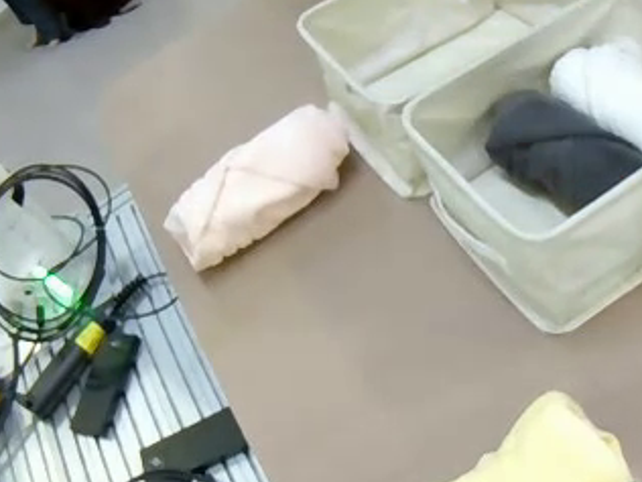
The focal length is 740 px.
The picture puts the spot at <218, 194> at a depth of 78 centimeters.
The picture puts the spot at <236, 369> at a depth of 73 centimeters.
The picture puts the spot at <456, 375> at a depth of 64 centimeters.
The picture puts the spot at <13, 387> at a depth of 101 centimeters.
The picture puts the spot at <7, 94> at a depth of 336 centimeters.
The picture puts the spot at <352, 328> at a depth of 71 centimeters.
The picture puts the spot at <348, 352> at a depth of 69 centimeters.
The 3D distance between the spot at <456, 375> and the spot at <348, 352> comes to 11 centimeters.
